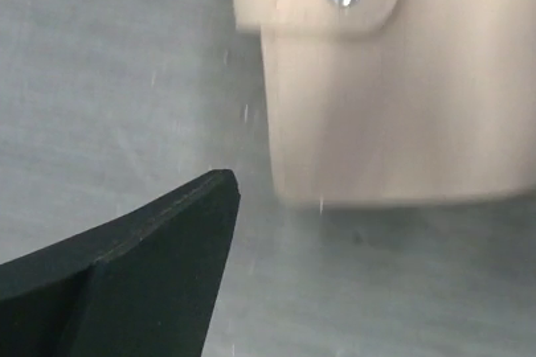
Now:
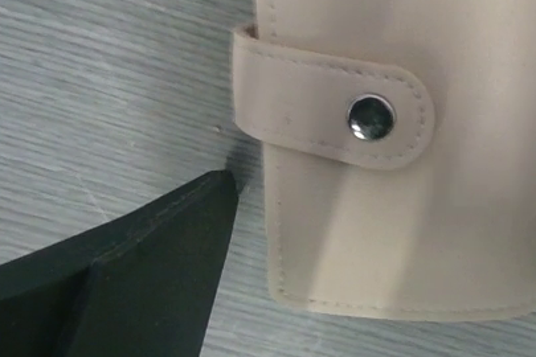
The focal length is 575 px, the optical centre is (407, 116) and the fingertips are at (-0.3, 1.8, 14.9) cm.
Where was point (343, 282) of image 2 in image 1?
[341, 171]
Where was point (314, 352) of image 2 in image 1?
[331, 286]
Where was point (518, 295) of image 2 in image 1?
[517, 180]
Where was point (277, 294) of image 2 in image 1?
[285, 195]
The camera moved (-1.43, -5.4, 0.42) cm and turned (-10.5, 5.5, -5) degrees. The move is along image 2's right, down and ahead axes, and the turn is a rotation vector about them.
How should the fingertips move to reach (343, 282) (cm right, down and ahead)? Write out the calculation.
Match in image 1: (341, 171)
Lens distortion: small
Without the rotation = (341, 171) rotated by (10.5, -5.5, 5) degrees = (284, 57)
Parallax in y = 57 - 282 = -225 px
Pixels from centre = 57 - 116 = -59 px
Depth = (focal length * move down - pixels from centre * move ahead) / parallax = (575 * (-5.4) - (-59) * 0.42) / (-225) = (-3105 - (-24.78)) / (-225) = -3080.22 / (-225) = 13.7 cm
Right of the camera = (x - centre x) * depth / focal length = (343 - 407) * 13.7 / 575 = -1.5 cm
Down from the camera = (y - centre y) * depth / focal length = (282 - 116) * 13.7 / 575 = 4.0 cm
From the fingertips = (right, down, depth) - fingertips = (-1.5, 4.0, 13.7) - (-0.3, 1.8, 14.9) = (-1.2, 2.2, -1.2) cm
Between the fingers? yes
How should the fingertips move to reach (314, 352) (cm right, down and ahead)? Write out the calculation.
Match in image 1: (331, 286)
Lens distortion: small
Without the rotation = (331, 286) rotated by (10.5, -5.5, 5) degrees = (268, 169)
Parallax in y = 169 - 352 = -183 px
Pixels from centre = 169 - 116 = 53 px
Depth = (focal length * move down - pixels from centre * move ahead) / parallax = (575 * (-5.4) - 53 * 0.42) / (-183) = (-3105 - 22.26) / (-183) = -3127.26 / (-183) = 17.1 cm
Right of the camera = (x - centre x) * depth / focal length = (314 - 407) * 17.1 / 575 = -2.8 cm
Down from the camera = (y - centre y) * depth / focal length = (352 - 116) * 17.1 / 575 = 7.0 cm
From the fingertips = (right, down, depth) - fingertips = (-2.8, 7.0, 17.1) - (-0.3, 1.8, 14.9) = (-2.5, 5.2, 2.2) cm
Between the fingers? no
